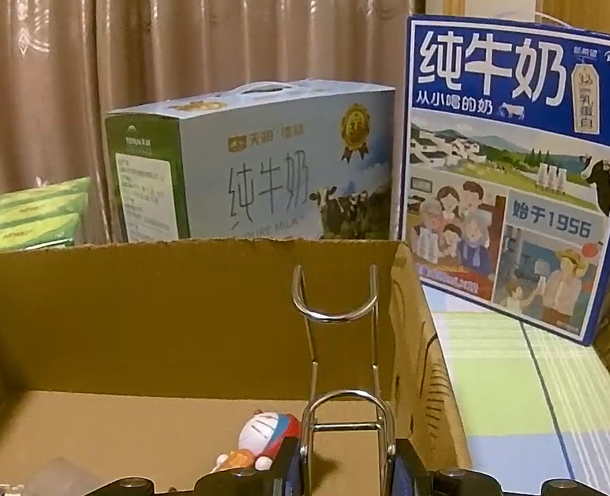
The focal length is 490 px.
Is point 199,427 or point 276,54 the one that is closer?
point 199,427

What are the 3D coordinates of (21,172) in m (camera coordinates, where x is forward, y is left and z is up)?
(1.455, 0.927, 0.280)

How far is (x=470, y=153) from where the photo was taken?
0.445m

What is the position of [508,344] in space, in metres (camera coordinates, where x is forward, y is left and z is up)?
(0.424, -0.184, -0.084)

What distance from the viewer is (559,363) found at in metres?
0.392

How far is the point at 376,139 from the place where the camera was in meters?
0.518

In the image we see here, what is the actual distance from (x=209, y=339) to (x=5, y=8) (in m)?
1.518

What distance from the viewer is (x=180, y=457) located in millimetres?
311

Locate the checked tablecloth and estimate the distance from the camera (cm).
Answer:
(535, 396), 35.5 cm

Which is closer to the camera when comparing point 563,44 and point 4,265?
point 4,265

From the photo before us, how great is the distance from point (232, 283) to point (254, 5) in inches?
44.59

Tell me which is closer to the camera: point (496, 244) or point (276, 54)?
point (496, 244)

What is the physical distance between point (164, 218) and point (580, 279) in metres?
0.360

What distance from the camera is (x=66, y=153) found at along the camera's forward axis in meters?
1.432

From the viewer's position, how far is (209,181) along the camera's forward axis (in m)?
0.376

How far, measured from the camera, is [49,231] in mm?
454

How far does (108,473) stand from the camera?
0.295m

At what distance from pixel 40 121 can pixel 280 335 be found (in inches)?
55.09

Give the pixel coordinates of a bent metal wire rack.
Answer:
(341, 375)
